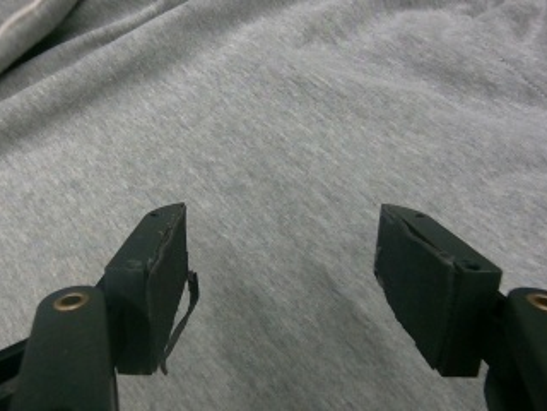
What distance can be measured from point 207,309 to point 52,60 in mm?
144

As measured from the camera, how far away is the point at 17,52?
0.167 meters

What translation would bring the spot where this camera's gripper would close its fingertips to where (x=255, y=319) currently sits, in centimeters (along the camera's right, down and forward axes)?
(-0.7, 3.0, 0.6)

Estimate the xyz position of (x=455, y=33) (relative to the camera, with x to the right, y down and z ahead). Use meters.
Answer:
(0.085, -0.080, 0.178)

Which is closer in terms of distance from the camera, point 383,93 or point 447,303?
point 447,303

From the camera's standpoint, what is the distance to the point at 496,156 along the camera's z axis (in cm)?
14.7

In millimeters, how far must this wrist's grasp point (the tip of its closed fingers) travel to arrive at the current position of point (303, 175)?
37

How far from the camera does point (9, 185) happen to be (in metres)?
0.142

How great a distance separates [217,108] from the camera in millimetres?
161

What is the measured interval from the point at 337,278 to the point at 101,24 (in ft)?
0.554

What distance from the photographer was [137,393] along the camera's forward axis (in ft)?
0.354

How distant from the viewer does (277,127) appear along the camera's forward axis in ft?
0.510

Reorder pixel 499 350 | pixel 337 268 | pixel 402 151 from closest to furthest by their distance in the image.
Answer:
pixel 499 350 → pixel 337 268 → pixel 402 151

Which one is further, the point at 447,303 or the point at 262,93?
the point at 262,93

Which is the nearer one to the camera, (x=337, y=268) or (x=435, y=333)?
(x=435, y=333)

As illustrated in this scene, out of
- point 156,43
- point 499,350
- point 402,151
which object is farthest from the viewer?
point 156,43

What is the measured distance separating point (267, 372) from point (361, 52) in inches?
5.80

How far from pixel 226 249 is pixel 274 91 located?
0.249 feet

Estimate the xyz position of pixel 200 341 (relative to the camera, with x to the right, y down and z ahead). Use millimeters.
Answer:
(-23, 43, 115)

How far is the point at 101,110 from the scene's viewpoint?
0.160 m

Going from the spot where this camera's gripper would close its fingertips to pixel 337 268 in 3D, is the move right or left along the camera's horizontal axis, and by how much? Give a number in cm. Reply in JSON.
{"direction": "right", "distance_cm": 2.0}

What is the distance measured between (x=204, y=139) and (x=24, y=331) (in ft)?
0.308

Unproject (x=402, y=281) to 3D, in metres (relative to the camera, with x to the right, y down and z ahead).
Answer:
(0.029, 0.017, 0.087)

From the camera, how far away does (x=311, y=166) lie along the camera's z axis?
146 millimetres

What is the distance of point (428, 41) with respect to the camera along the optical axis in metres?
0.176

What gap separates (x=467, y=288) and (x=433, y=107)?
11.1 centimetres

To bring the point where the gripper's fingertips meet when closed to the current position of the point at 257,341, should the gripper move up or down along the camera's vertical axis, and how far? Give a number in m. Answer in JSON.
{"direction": "down", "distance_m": 0.036}
